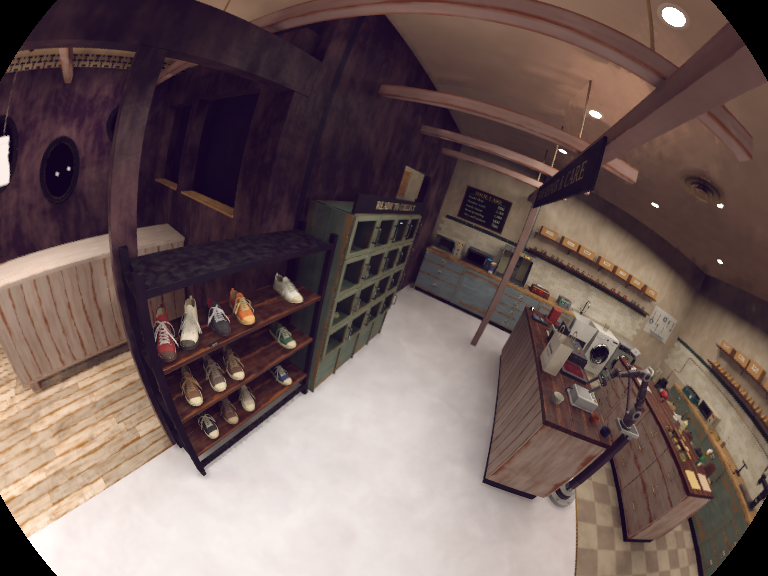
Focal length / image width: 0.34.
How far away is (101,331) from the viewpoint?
130.1 cm

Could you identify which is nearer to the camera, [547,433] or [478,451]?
[547,433]

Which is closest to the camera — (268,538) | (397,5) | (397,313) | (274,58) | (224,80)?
(397,5)

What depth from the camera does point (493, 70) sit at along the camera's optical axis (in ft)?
5.281

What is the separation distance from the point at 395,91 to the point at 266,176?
1.223 metres

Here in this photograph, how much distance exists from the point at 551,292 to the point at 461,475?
421.3 centimetres

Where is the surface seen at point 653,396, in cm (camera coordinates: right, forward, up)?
(348.3, 188.5, -140.2)

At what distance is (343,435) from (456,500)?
3.487 feet

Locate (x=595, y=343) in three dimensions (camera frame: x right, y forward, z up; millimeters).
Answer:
(4108, 3868, -1078)

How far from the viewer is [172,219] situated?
2.017m

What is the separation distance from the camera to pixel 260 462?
1.418 m

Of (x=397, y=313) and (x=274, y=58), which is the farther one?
(x=397, y=313)

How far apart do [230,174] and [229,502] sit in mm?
2476

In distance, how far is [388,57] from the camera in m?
1.542

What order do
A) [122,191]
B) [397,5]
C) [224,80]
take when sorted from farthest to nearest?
[224,80] → [122,191] → [397,5]

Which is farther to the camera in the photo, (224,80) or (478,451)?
(478,451)

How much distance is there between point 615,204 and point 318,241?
539.5 centimetres

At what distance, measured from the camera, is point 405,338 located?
3.500 meters

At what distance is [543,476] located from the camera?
56.04 inches

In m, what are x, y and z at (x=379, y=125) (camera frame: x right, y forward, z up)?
(-0.039, 1.960, 1.394)

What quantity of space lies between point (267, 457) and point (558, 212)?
18.532ft

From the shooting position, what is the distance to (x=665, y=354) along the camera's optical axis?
345.6cm

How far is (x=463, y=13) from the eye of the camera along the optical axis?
0.505 meters
